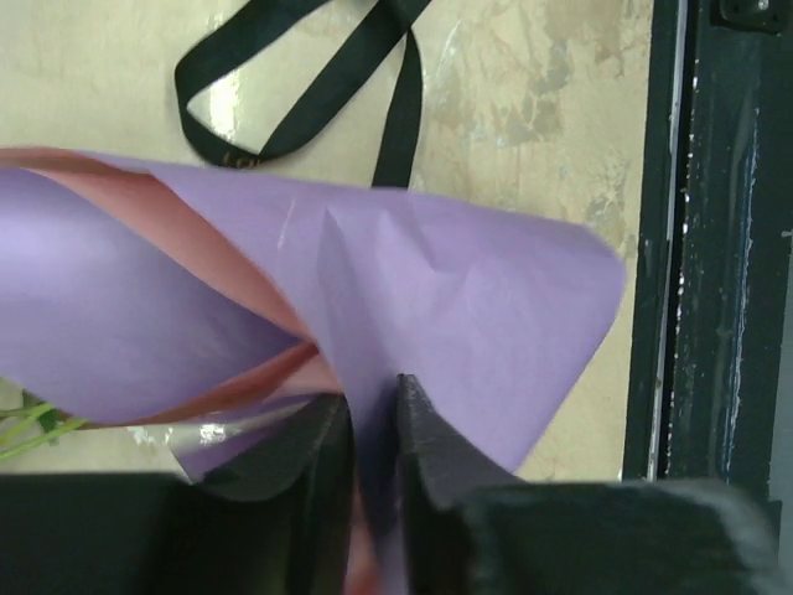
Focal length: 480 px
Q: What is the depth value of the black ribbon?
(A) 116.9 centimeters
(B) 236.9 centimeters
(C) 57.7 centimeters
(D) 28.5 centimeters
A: D
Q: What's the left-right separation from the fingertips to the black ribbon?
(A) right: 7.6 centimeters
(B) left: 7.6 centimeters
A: B
